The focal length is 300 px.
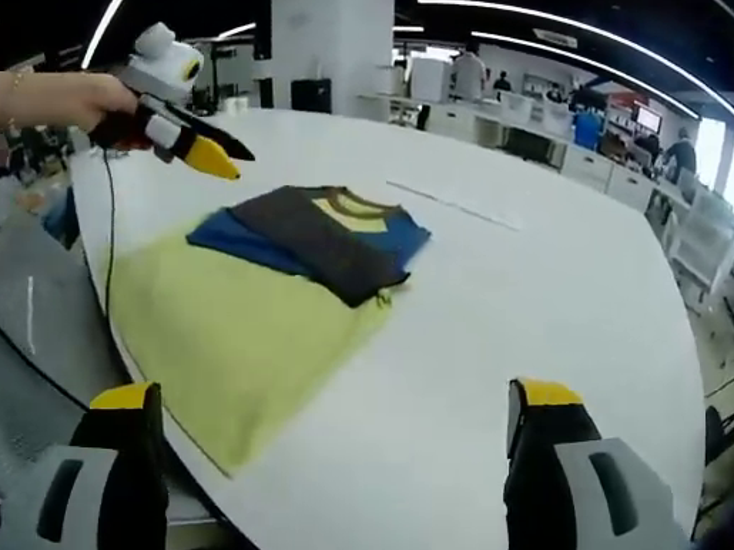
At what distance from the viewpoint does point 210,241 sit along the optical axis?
39.9 cm

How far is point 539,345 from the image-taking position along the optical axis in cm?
29.4

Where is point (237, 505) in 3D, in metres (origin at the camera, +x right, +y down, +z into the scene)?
(-0.085, 0.167, 0.153)

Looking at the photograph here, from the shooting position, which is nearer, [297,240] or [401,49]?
[297,240]

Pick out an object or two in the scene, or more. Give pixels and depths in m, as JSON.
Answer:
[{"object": "T-shirt", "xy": [319, 240], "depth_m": 0.413}, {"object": "table", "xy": [555, 297], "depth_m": 0.359}]

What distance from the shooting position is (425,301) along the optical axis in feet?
1.131

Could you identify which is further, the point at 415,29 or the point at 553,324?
the point at 415,29

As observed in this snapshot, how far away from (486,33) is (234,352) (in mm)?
7155

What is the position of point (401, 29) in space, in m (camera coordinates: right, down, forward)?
(0.915, -5.266, 4.913)

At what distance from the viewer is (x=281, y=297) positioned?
32.9cm

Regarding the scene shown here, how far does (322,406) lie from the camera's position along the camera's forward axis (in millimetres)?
232

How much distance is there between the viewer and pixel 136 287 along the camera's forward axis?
31.0 centimetres

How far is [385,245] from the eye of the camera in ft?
1.368

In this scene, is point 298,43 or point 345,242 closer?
point 345,242

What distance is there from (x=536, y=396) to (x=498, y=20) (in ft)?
22.866

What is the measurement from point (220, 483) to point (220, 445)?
34 mm

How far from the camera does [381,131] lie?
1040mm

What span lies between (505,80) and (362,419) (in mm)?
6938
